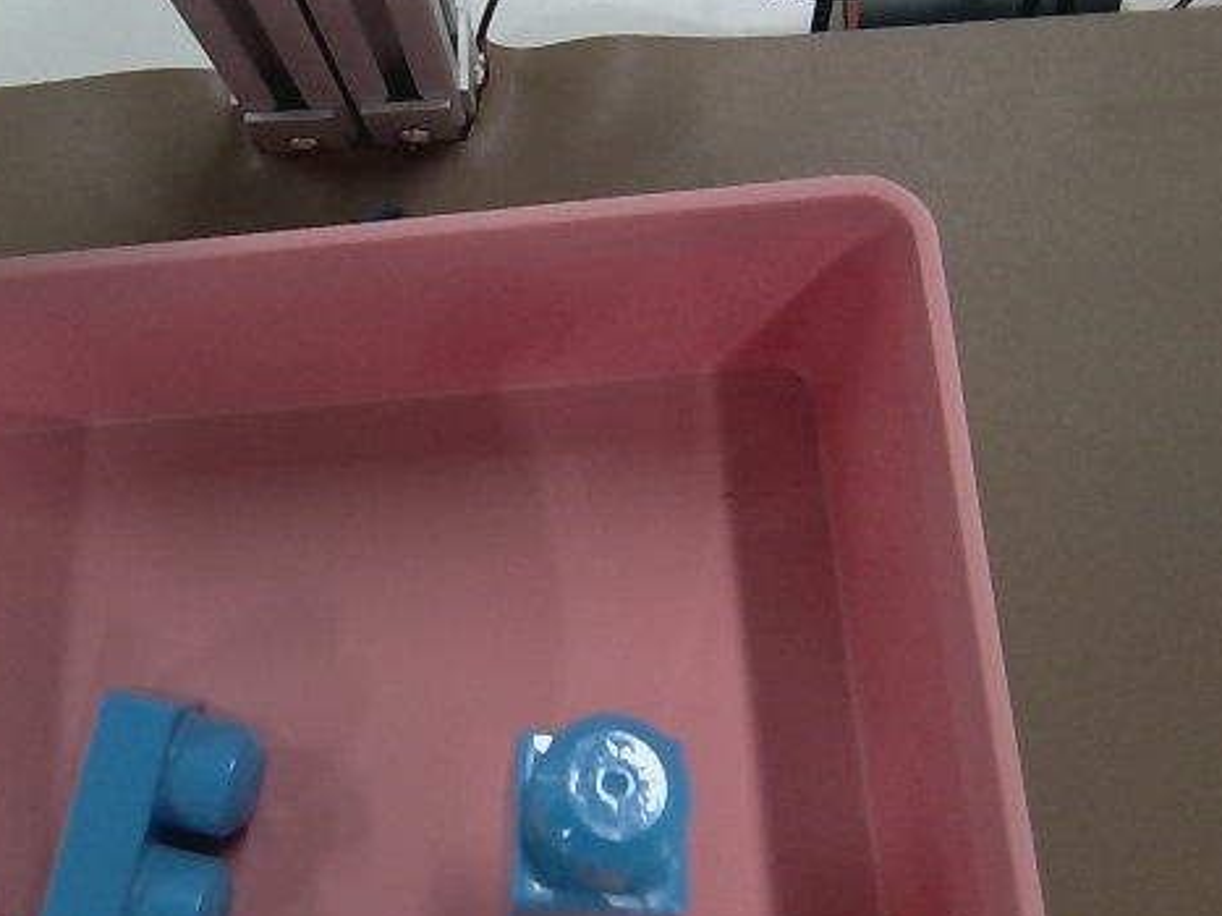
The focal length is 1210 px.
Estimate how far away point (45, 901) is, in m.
0.285
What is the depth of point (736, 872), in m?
0.298
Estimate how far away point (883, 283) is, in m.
0.255
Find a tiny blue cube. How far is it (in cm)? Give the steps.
Pixel: (603, 796)
Edges: (516, 828), (684, 837)
Size in pixels = sqrt((684 - 516)**2 + (837 - 828)**2) = 168 px
Physical size ~ 2.8 cm
Distance = focal length * physical size / size in pixels = 1210 * 2.8 / 168 = 20.2 cm
